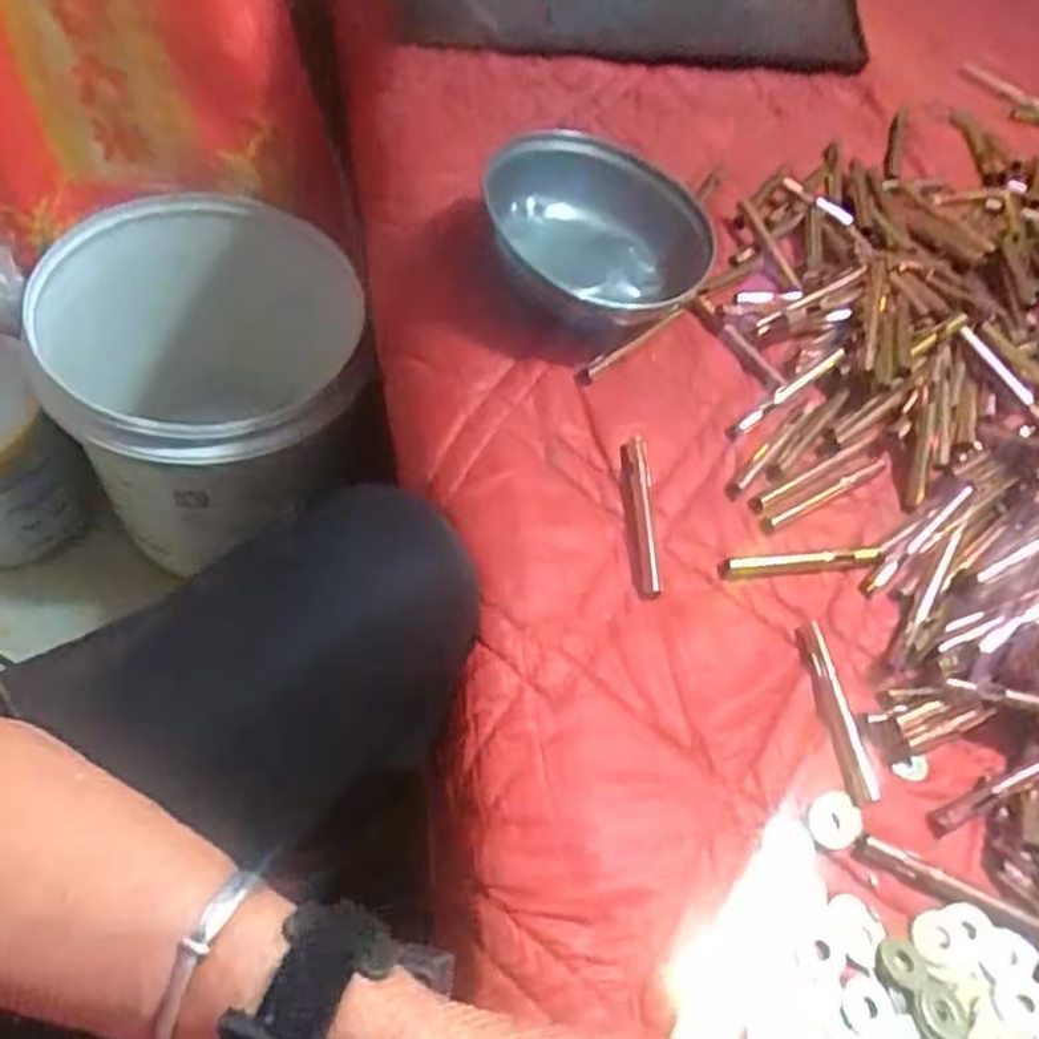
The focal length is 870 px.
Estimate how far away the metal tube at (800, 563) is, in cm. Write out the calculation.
Endpoints: (718, 570), (882, 555)
Actual size: about 8.6 cm
Apparent size = sqrt((882 - 718)^2 + (570 - 555)^2) = 165 px
Depth = focal length * actual size / apparent size = 870 * 8.6 / 165 = 45.3 cm
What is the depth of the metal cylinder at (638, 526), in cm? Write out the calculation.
Endpoints: (631, 437), (648, 599)
Actual size: about 8.3 cm
Apparent size = sqrt((648 - 631)^2 + (599 - 437)^2) = 163 px
Depth = focal length * actual size / apparent size = 870 * 8.3 / 163 = 44.3 cm
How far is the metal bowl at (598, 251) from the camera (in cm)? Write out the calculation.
Endpoints: (489, 159), (690, 300)
Actual size: about 14.4 cm
Apparent size = sqrt((690 - 489)^2 + (300 - 159)^2) = 246 px
Depth = focal length * actual size / apparent size = 870 * 14.4 / 246 = 50.9 cm
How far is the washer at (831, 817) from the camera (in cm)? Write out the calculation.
Endpoints: (835, 790), (835, 852)
Actual size: about 2.7 cm
Apparent size = 852 - 790 = 62 px
Depth = focal length * actual size / apparent size = 870 * 2.7 / 62 = 37.9 cm
